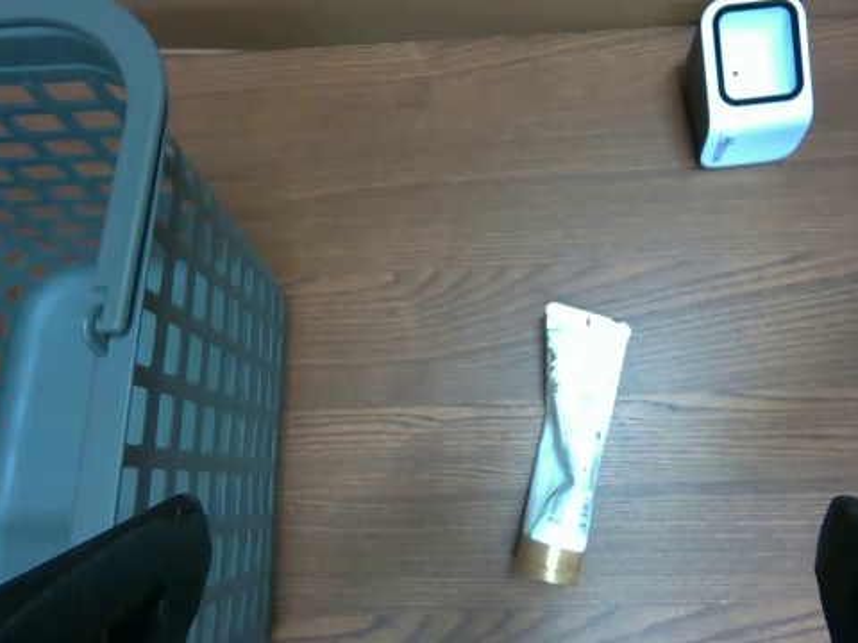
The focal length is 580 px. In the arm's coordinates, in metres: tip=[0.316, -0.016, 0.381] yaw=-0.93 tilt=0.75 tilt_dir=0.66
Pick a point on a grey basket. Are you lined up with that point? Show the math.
Grey basket: at (109, 311)
Where the gripper would land if lowered straight down: (509, 505)
Offset right in the image: about -0.157 m
Offset up in the image: about 0.074 m
Image right, in the arm's axes = (cos(yaw), sin(yaw)) = (cos(-0.93), sin(-0.93)) = (0.598, -0.802)
Image up, in the arm's axes = (-sin(yaw), cos(yaw)) = (0.802, 0.598)
Move = offset right * image right + offset up * image up = -0.157 * (0.598, -0.802) + 0.074 * (0.802, 0.598) = (-0.035, 0.170) m
Goal = tip + move = (0.316, -0.016) + (-0.035, 0.170) = (0.281, 0.154) m
Length of the move = sqrt((-0.035)^2 + 0.170^2) = 0.174 m
Lined up (within 0.02 m)? 0.174 >= 0.02, so no
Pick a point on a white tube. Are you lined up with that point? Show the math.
White tube: at (585, 336)
Where the gripper would land if lowered straight down: (509, 505)
Offset right in the image: about 0.062 m
Offset up in the image: about 0.131 m
Image right, in the arm's axes = (cos(yaw), sin(yaw)) = (cos(-0.93), sin(-0.93)) = (0.598, -0.802)
Image up, in the arm's axes = (-sin(yaw), cos(yaw)) = (0.802, 0.598)
Move = offset right * image right + offset up * image up = 0.062 * (0.598, -0.802) + 0.131 * (0.802, 0.598) = (0.142, 0.029) m
Goal = tip + move = (0.316, -0.016) + (0.142, 0.029) = (0.458, 0.013) m
Length of the move = sqrt(0.142^2 + 0.029^2) = 0.145 m
Lined up (within 0.02 m)? 0.145 >= 0.02, so no
